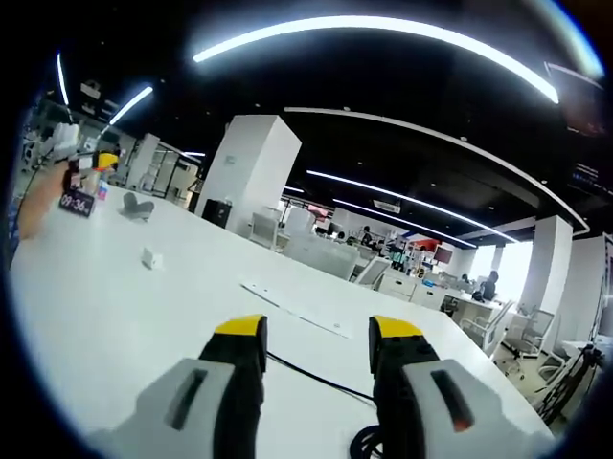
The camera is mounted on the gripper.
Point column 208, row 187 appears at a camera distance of 3.18 m.
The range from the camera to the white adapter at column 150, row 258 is 0.33 m.
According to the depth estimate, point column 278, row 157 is 3.41 m from the camera.
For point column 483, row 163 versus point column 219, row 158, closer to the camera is point column 483, row 163.
